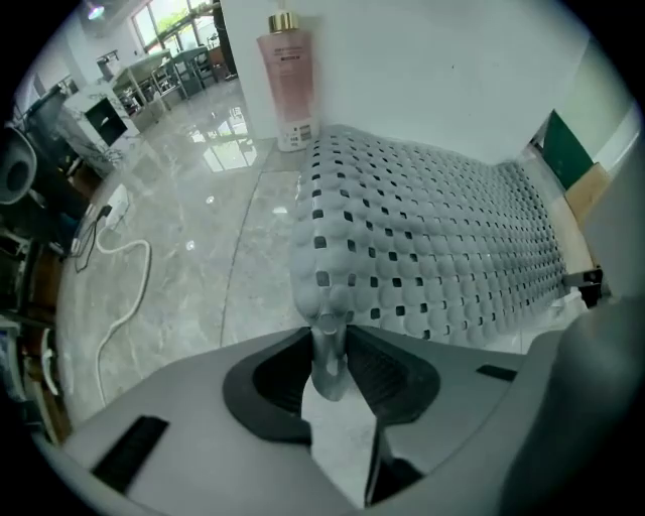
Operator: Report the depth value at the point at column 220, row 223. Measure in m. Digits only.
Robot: 0.180
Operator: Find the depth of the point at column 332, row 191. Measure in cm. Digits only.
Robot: 13.8
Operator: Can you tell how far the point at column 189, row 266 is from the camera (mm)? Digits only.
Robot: 158
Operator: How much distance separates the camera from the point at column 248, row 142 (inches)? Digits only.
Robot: 10.0
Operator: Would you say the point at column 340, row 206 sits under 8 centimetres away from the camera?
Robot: No.
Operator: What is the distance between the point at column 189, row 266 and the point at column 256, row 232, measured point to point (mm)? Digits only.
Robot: 101
